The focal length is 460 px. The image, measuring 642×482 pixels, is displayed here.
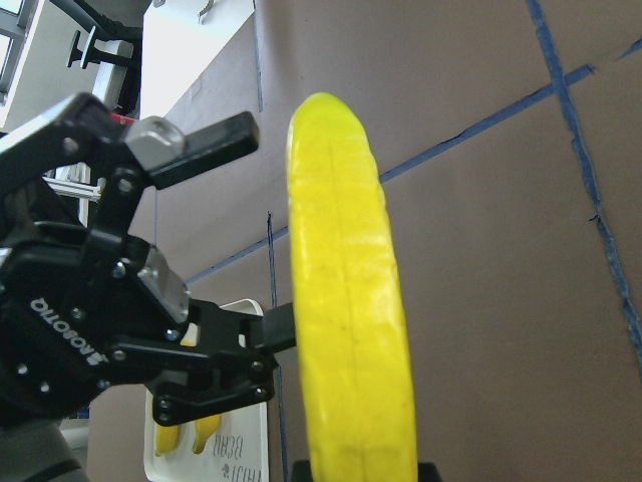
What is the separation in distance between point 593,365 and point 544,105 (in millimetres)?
201

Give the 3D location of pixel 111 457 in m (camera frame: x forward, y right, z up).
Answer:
(0.976, -0.444, -0.459)

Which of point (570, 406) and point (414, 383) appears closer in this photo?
point (570, 406)

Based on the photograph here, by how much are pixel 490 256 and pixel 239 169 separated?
1.498 ft

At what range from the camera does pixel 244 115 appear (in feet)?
0.565

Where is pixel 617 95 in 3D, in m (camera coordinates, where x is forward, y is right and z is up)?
(0.332, 0.212, 0.103)

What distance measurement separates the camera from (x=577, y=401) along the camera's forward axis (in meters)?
0.324

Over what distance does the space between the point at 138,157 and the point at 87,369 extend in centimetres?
10.7

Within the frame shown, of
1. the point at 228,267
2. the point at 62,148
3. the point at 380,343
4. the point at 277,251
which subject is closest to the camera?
the point at 380,343

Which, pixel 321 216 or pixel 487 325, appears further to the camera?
pixel 487 325

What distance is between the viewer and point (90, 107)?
0.172m

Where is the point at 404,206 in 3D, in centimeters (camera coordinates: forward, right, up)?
(46.8, 8.3, 3.3)

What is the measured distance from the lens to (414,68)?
48.2 centimetres

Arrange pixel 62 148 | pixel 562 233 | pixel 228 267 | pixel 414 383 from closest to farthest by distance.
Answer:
pixel 62 148
pixel 562 233
pixel 414 383
pixel 228 267

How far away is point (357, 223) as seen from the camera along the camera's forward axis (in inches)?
4.61

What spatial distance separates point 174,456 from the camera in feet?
2.493

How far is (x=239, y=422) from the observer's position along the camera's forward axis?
24.88 inches

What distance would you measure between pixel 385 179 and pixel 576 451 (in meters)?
0.294

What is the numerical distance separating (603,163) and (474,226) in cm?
10.9

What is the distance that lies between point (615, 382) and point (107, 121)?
33.7cm

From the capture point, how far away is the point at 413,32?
0.490m

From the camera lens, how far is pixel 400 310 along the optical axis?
0.113 meters
